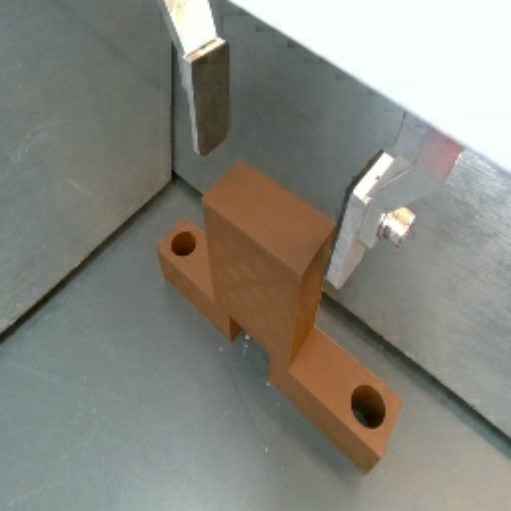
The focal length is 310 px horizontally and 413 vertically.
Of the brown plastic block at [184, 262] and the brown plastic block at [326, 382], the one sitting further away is the brown plastic block at [184, 262].
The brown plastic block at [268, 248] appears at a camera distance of 141 mm.
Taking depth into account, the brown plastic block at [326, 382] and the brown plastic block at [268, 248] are 80 mm apart.
